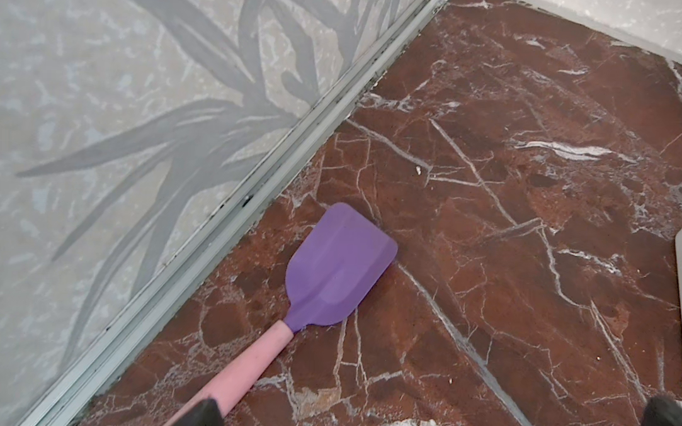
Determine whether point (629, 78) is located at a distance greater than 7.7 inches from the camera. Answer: yes
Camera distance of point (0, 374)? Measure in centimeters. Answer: ~38.0 centimeters
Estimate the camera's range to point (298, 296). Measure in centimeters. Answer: ~35.6 centimeters
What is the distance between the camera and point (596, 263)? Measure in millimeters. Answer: ~334 millimeters
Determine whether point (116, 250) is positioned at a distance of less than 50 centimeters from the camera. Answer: yes
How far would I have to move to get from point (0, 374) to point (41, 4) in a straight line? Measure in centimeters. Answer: ~25.5 centimeters
